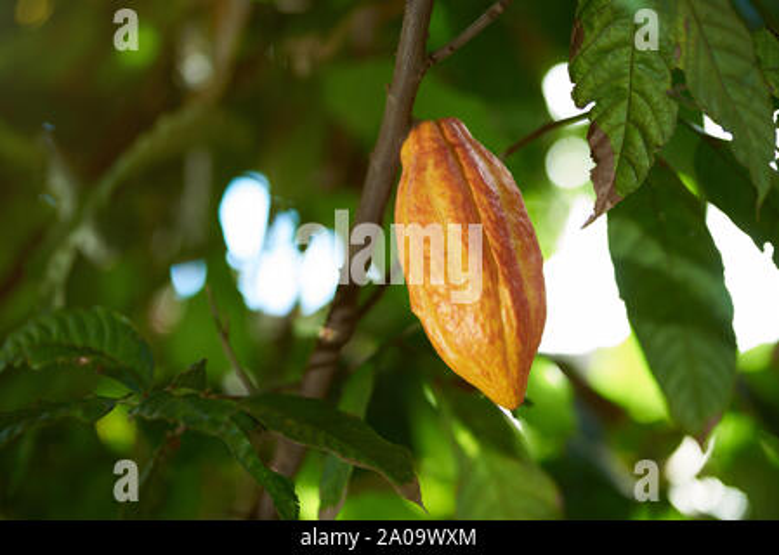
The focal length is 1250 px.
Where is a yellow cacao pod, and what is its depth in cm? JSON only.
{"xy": [504, 257], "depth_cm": 72.3}
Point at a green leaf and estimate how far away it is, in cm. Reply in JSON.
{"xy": [675, 297], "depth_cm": 85.5}
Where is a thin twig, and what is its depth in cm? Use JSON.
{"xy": [228, 344], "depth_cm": 87.0}
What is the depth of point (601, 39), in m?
0.708
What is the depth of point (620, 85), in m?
0.712
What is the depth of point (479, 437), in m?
0.986
